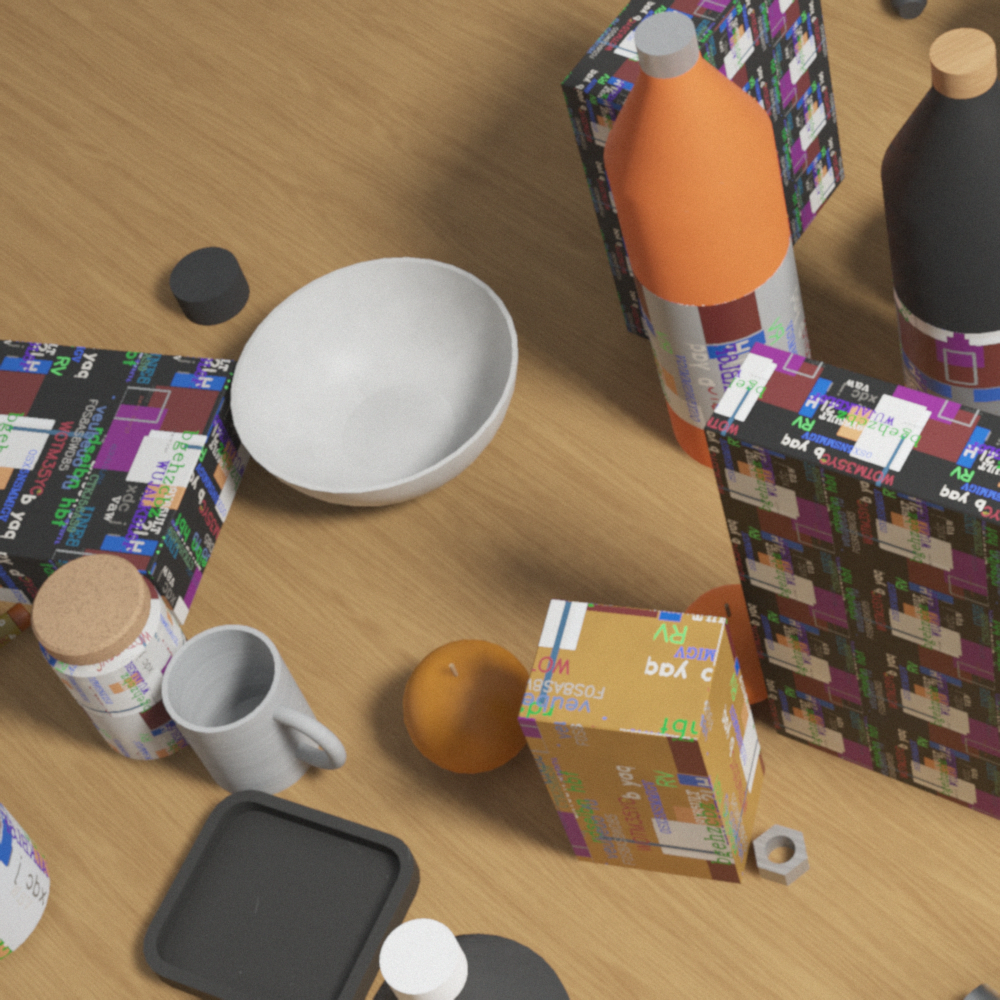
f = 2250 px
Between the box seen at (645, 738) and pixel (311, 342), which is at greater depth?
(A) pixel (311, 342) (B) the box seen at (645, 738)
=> (A) pixel (311, 342)
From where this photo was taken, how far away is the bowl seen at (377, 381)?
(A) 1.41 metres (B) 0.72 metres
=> (A) 1.41 metres
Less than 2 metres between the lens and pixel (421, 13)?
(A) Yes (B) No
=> (A) Yes
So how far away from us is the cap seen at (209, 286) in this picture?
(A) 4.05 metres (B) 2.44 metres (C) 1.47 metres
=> (C) 1.47 metres
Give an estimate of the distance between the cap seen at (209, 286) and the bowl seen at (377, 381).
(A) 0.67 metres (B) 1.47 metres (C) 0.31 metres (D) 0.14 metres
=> (D) 0.14 metres
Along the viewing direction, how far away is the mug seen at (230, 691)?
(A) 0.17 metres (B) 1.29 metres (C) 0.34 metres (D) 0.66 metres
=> (B) 1.29 metres
